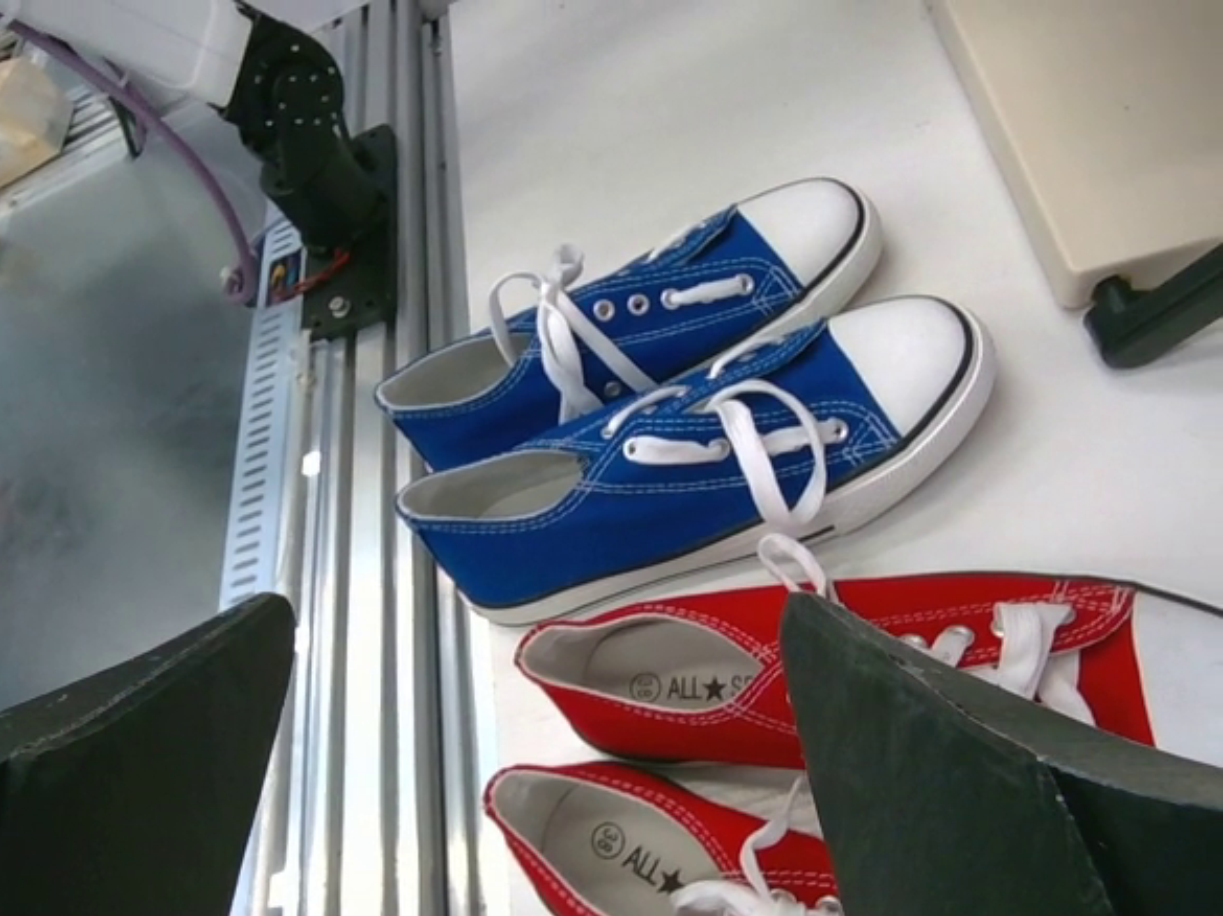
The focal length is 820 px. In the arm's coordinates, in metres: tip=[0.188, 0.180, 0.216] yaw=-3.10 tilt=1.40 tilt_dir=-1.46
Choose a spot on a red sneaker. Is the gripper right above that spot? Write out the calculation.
Red sneaker: at (705, 898)
Where the gripper would land: (725, 806)
Error right in the image ~ 0.000 m
Error up in the image ~ -0.036 m
Image right, in the arm's axes = (cos(yaw), sin(yaw)) = (cos(-3.10), sin(-3.10)) = (-0.999, -0.042)
Image up, in the arm's axes = (-sin(yaw), cos(yaw)) = (0.042, -0.999)
Move = error right * image right + error up * image up = 0.000 * (-0.999, -0.042) + (-0.036) * (0.042, -0.999) = (-0.002, 0.036) m
New position = tip + move = (0.188, 0.180) + (-0.002, 0.036) = (0.186, 0.216) m
Distance to move = sqrt((-0.002)**2 + 0.036**2) = 0.036 m
Lined up (within 0.02 m)? 0.036 >= 0.02, so no
